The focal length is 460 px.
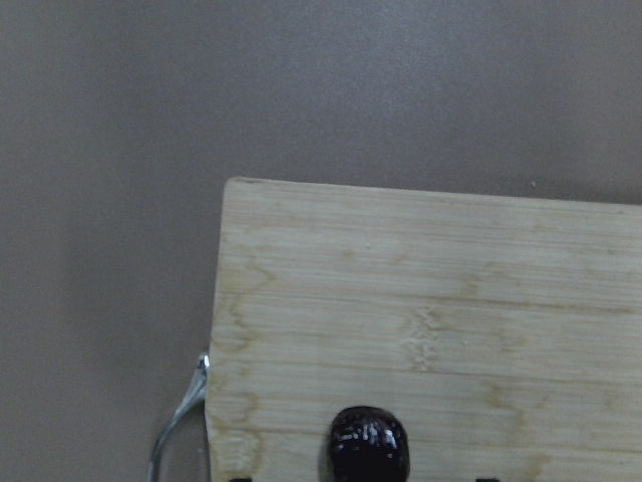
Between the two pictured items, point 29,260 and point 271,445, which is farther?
point 29,260

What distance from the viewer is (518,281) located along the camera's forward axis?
0.163 meters

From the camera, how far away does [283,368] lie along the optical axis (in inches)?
6.18

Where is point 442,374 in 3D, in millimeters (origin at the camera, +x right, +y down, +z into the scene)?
(41, 46, 159)

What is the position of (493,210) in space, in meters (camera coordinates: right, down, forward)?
(0.061, -0.010, 0.167)

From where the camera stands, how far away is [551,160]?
185 millimetres

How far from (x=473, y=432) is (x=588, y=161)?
4.52 inches

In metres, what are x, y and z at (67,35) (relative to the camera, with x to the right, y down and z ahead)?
(-0.103, -0.082, 0.187)

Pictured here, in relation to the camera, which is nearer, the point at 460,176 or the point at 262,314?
the point at 262,314

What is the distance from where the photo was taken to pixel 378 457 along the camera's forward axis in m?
0.141

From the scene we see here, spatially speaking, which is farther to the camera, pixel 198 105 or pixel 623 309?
pixel 198 105

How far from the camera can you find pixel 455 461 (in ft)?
0.509

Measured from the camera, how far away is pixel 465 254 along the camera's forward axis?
164mm

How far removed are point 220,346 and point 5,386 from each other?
0.084m

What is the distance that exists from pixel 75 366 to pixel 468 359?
0.465 ft

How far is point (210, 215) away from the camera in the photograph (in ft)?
0.586

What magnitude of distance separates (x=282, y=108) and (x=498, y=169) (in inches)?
3.50

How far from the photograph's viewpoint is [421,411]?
6.18 inches

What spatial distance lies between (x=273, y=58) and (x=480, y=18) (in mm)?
88

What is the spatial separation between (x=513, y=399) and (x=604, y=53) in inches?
5.72

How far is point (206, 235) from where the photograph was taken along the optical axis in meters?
0.178
